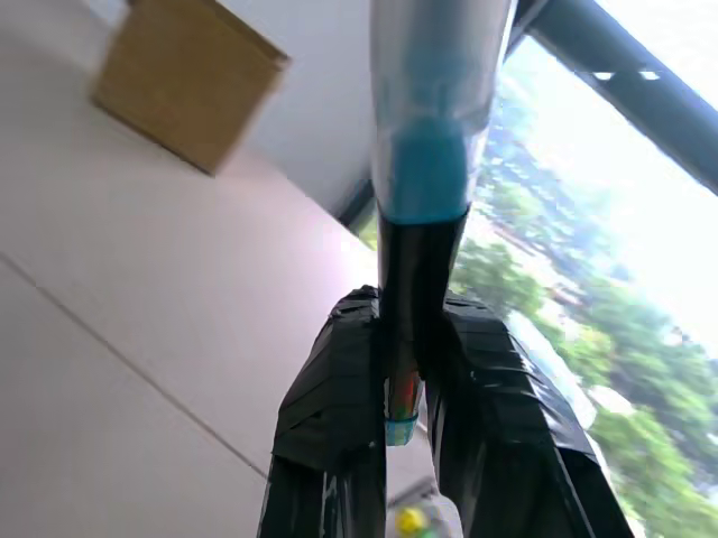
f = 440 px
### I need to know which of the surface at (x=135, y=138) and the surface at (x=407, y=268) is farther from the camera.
surface at (x=135, y=138)

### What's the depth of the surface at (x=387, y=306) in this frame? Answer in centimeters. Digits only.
7.3

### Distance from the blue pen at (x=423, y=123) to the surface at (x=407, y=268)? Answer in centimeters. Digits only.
2.1

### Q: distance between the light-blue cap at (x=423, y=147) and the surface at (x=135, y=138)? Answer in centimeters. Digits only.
48.6

